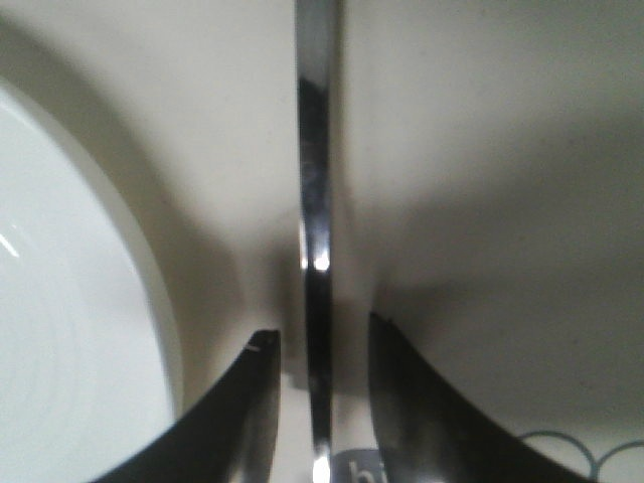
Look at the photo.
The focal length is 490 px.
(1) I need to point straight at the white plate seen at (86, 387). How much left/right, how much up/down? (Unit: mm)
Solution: left 72 / down 24
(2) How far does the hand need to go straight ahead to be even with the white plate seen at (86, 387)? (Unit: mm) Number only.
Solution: 23
